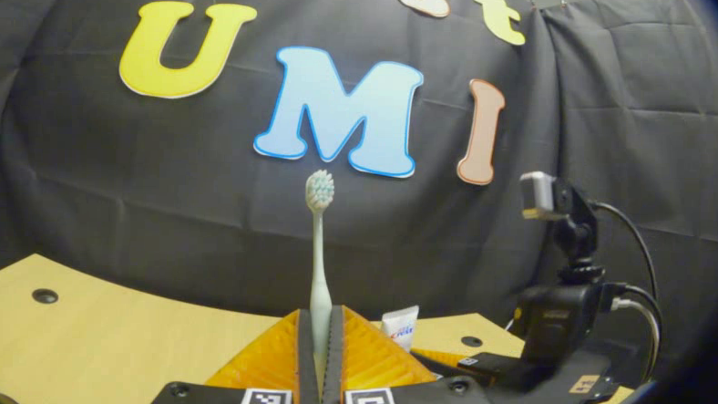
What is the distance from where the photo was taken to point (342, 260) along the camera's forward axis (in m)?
0.754

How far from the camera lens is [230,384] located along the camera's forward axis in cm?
6.4

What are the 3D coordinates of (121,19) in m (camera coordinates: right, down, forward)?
(-0.675, -0.596, 0.466)

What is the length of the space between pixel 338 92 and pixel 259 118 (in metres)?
0.228

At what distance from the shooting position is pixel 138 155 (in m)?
0.566

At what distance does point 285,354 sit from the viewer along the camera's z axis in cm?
8.7

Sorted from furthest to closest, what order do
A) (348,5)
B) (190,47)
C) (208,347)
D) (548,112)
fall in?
(548,112) → (348,5) → (190,47) → (208,347)

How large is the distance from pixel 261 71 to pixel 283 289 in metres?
0.667

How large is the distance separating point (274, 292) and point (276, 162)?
39.3cm

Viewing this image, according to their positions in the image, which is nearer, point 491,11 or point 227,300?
point 227,300

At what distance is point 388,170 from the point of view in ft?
2.575

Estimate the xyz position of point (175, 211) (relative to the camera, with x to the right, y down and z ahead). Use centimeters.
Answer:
(-45.1, 3.4, 62.0)

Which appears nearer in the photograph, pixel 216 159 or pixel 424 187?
pixel 216 159

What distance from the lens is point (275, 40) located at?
2.179 feet

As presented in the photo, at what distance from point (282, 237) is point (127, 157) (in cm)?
47.6

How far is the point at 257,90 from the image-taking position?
0.667 metres

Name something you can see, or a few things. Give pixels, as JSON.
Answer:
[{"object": "light wooden desktop", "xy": [101, 339]}, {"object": "pale toothbrush", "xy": [318, 253]}]

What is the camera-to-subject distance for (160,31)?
1.750 feet
